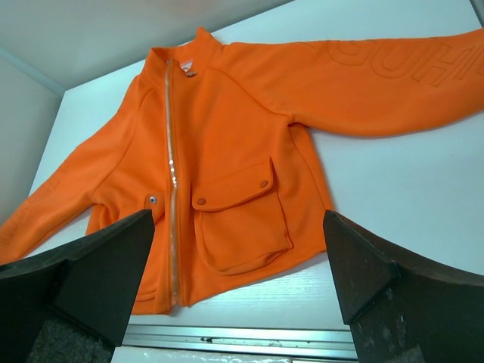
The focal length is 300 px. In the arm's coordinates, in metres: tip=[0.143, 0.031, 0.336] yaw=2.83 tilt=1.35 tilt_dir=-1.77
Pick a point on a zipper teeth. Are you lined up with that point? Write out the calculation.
Zipper teeth: pixel (174, 266)
Spot straight below the gripper: (343, 285)
Offset right in the picture ≈ -0.266 m
Offset up in the picture ≈ 0.036 m
Picture right, in the arm's axes = (cos(yaw), sin(yaw)) = (cos(2.83), sin(2.83)) = (-0.952, 0.307)
Picture up, in the arm's axes = (-sin(yaw), cos(yaw)) = (-0.307, -0.952)
Move = offset right · picture right + offset up · picture up = -0.266 · (-0.952, 0.307) + 0.036 · (-0.307, -0.952) = (0.242, -0.116) m
New position = tip + move = (0.143, 0.031) + (0.242, -0.116) = (0.385, -0.085) m
Length of the move = √(0.242² + (-0.116)²) = 0.268 m
Lined up (within 0.02 m)? 0.268 ≥ 0.02, so no
